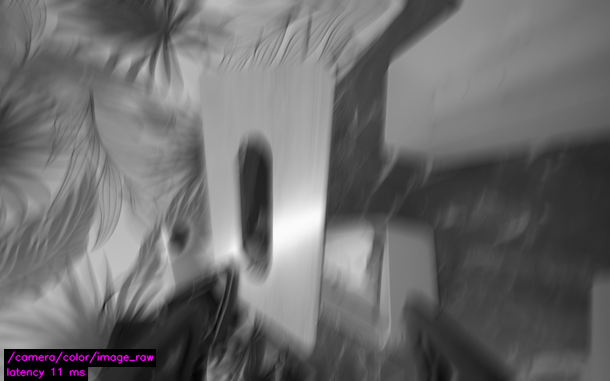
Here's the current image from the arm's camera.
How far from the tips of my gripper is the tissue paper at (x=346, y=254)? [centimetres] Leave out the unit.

24.6

